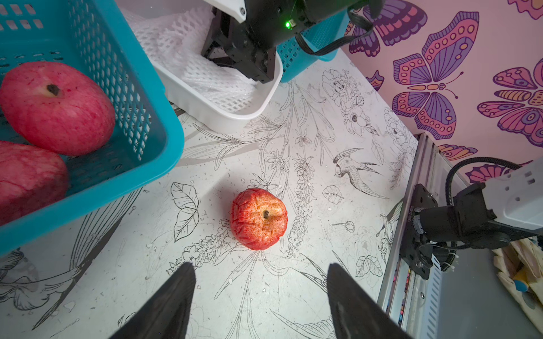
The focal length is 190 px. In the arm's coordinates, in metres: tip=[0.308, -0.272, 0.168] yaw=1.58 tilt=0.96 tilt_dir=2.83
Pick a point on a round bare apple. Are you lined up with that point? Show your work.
Round bare apple: pixel (259, 218)
Where the gripper would land if it went straight down: (208, 265)
Gap right in the picture ~ 0.039 m
Gap up in the picture ~ 0.044 m
Picture right, in the arm's axes = (cos(yaw), sin(yaw)) = (cos(1.58), sin(1.58)) = (-0.009, 1.000)
Picture up, in the arm's axes = (-sin(yaw), cos(yaw)) = (-1.000, -0.009)
Move = gap right * picture right + gap up * picture up = 0.039 * (-0.009, 1.000) + 0.044 * (-1.000, -0.009) = (-0.044, 0.039) m
Goal = tip + move = (0.308, -0.272) + (-0.044, 0.039) = (0.264, -0.233) m
Distance to move = sqrt((-0.044)**2 + 0.039**2) = 0.059 m
Lined up (within 0.02 m)? 0.059 >= 0.02, so no
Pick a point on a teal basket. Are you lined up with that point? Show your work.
Teal basket: pixel (78, 33)
Where the gripper would land if it went straight down: (208, 265)
Gap right in the picture ~ -0.173 m
Gap up in the picture ~ 0.218 m
Picture right, in the arm's axes = (cos(yaw), sin(yaw)) = (cos(1.58), sin(1.58)) = (-0.009, 1.000)
Picture up, in the arm's axes = (-sin(yaw), cos(yaw)) = (-1.000, -0.009)
Move = gap right * picture right + gap up * picture up = -0.173 * (-0.009, 1.000) + 0.218 * (-1.000, -0.009) = (-0.216, -0.175) m
Goal = tip + move = (0.308, -0.272) + (-0.216, -0.175) = (0.092, -0.447) m
Distance to move = sqrt((-0.216)**2 + (-0.175)**2) = 0.278 m
Lined up (within 0.02 m)? 0.278 >= 0.02, so no
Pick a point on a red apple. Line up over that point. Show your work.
Red apple: pixel (57, 108)
Where the gripper would land if it went straight down: (208, 265)
Gap right in the picture ~ -0.145 m
Gap up in the picture ~ 0.110 m
Picture right, in the arm's axes = (cos(yaw), sin(yaw)) = (cos(1.58), sin(1.58)) = (-0.009, 1.000)
Picture up, in the arm's axes = (-sin(yaw), cos(yaw)) = (-1.000, -0.009)
Move = gap right * picture right + gap up * picture up = -0.145 * (-0.009, 1.000) + 0.110 * (-1.000, -0.009) = (-0.109, -0.146) m
Goal = tip + move = (0.308, -0.272) + (-0.109, -0.146) = (0.199, -0.418) m
Distance to move = sqrt((-0.109)**2 + (-0.146)**2) = 0.182 m
Lined up before moving (within 0.02 m)? 0.182 >= 0.02, so no
